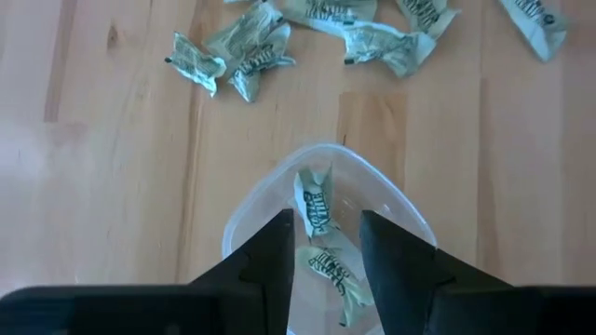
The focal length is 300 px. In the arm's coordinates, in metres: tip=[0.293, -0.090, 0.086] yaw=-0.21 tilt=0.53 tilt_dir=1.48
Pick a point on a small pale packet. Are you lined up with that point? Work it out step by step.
Small pale packet: at (315, 257)
Going straight down, the gripper lands at: (327, 223)
Gap right in the image ≈ -0.007 m
Gap up in the image ≈ -0.020 m
Image right, in the arm's axes = (cos(yaw), sin(yaw)) = (cos(-0.21), sin(-0.21)) = (0.978, -0.208)
Image up, in the arm's axes = (-sin(yaw), cos(yaw)) = (0.208, 0.978)
Move = gap right * image right + gap up * image up = -0.007 * (0.978, -0.208) + (-0.020) * (0.208, 0.978) = (-0.011, -0.018) m
Goal = tip + move = (0.293, -0.090) + (-0.011, -0.018) = (0.282, -0.108) m
Distance to move = sqrt((-0.011)^2 + (-0.018)^2) = 0.021 m
Lined up (within 0.02 m)? 0.021 >= 0.02, so no
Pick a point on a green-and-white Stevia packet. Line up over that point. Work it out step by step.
Green-and-white Stevia packet: at (375, 41)
Going straight down, the gripper lands at: (327, 223)
Gap right in the image ≈ 0.033 m
Gap up in the image ≈ 0.110 m
Image right, in the arm's axes = (cos(yaw), sin(yaw)) = (cos(-0.21), sin(-0.21)) = (0.978, -0.208)
Image up, in the arm's axes = (-sin(yaw), cos(yaw)) = (0.208, 0.978)
Move = gap right * image right + gap up * image up = 0.033 * (0.978, -0.208) + 0.110 * (0.208, 0.978) = (0.055, 0.101) m
Goal = tip + move = (0.293, -0.090) + (0.055, 0.101) = (0.348, 0.011) m
Distance to move = sqrt(0.055^2 + 0.101^2) = 0.115 m
Lined up before moving (within 0.02 m)? 0.115 >= 0.02, so no
